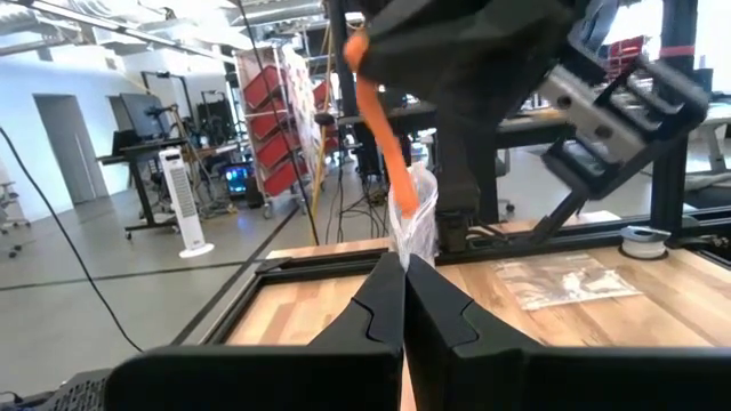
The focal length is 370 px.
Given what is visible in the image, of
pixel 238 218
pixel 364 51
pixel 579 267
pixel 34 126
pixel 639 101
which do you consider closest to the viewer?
pixel 364 51

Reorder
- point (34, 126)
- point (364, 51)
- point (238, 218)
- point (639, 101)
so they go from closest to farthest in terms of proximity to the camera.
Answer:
1. point (364, 51)
2. point (639, 101)
3. point (238, 218)
4. point (34, 126)

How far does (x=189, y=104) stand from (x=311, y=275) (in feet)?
15.55

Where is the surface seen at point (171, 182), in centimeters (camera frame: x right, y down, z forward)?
(-166.2, -22.9, 311.2)

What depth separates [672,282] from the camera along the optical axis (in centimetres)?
51.0

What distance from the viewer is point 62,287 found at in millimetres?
2892

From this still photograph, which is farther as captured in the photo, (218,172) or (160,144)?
(218,172)

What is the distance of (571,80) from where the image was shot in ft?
0.52

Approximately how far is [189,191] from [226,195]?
1273 mm

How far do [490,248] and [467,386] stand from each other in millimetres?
645

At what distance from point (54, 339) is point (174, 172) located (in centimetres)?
146.7

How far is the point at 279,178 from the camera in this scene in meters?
4.09

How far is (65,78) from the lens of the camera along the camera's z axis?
4.76m

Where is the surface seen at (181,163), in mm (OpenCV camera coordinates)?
(-1595, -386, 3134)

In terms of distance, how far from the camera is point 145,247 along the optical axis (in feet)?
11.97

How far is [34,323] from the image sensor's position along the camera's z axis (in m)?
2.33

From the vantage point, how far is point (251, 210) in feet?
14.71

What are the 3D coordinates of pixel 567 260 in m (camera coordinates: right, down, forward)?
(0.331, 0.086, 0.613)

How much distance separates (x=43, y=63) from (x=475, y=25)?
635.7 cm

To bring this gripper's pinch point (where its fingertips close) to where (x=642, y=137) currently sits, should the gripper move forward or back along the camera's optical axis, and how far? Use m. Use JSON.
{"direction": "forward", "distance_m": 0.036}

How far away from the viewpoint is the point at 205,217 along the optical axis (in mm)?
4277

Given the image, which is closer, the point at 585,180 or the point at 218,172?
the point at 585,180

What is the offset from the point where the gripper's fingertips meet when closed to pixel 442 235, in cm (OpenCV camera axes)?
(12.3, 2.9, 55.8)

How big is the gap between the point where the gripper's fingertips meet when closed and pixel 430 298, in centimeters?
3.3

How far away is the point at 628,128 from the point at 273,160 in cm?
409.2

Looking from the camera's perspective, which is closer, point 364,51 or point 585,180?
point 364,51

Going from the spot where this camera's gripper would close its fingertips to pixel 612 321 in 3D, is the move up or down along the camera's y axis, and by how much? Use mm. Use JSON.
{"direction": "down", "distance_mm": 118}
